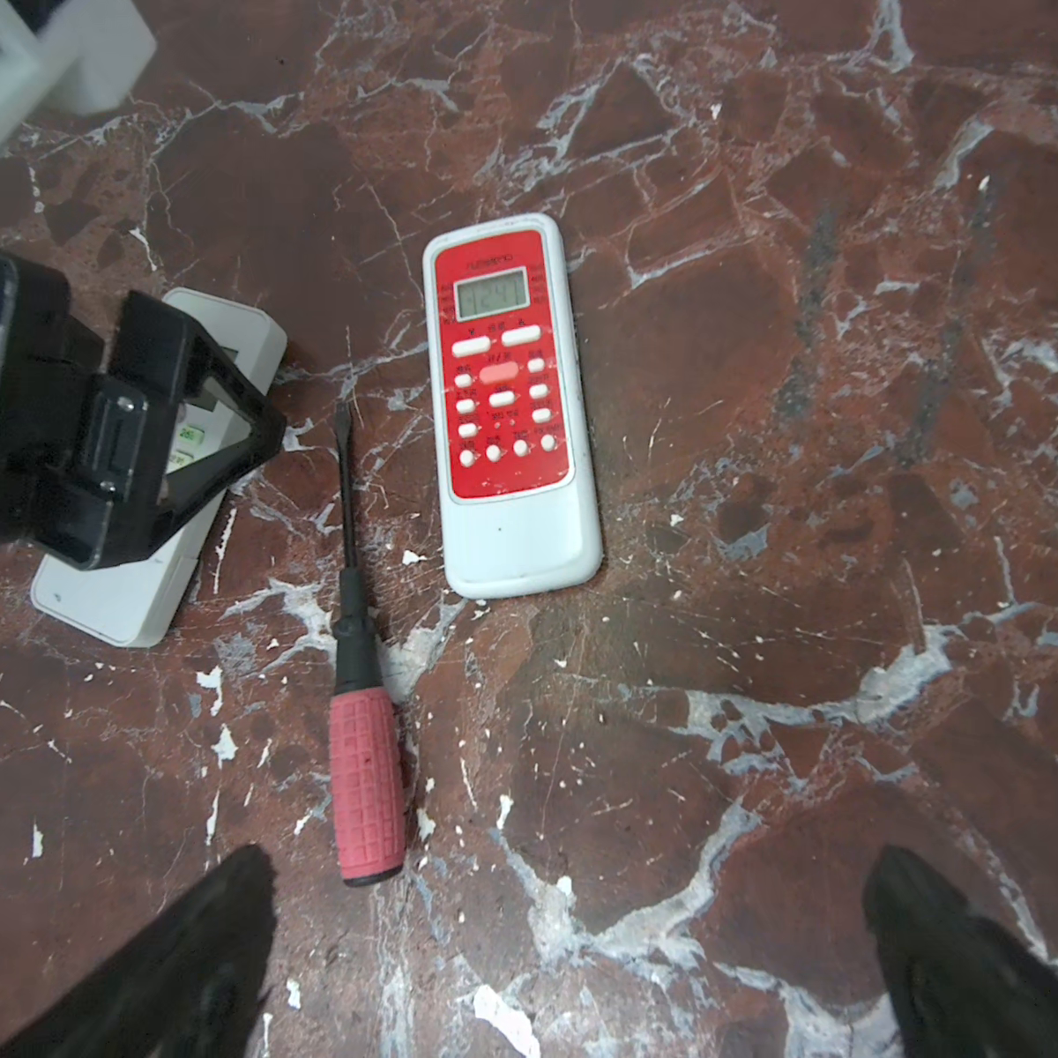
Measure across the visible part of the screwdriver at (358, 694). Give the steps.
Real size ≈ 15.2 cm
Edge pixels: (335, 433), (376, 881)
Size in the image = √((376 - 335)² + (881 - 433)²) = 450 px
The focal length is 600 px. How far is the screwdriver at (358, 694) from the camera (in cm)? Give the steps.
Depth = focal length × real size / size in the image = 600 × 15.2 / 450 = 20.3 cm
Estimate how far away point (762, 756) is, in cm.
19.1
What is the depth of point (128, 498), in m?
0.163
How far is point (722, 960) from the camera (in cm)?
18.2
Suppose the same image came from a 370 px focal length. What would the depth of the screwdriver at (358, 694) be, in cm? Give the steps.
Depth = focal length × real size / size in the image = 370 × 15.2 / 450 = 12.5 cm
